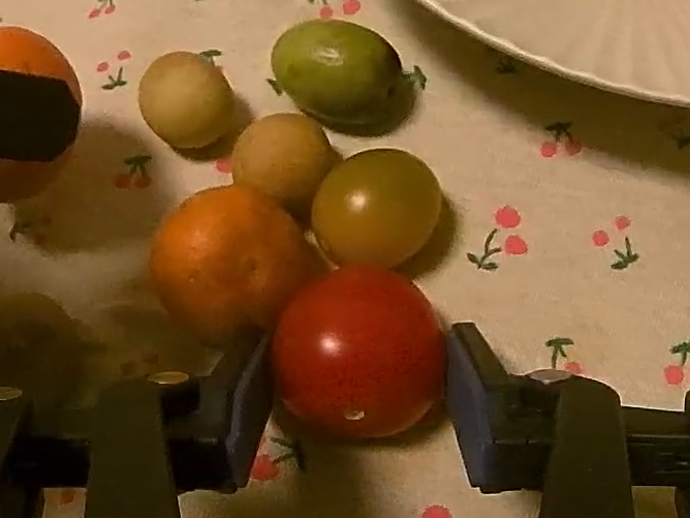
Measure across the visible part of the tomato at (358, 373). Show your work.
Physical size: about 3.3 cm
Endpoints: (358, 266), (358, 440)
Size in the image = 440 - 266 = 174 px
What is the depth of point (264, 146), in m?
0.191
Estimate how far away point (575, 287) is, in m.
0.184
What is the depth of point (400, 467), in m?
0.164
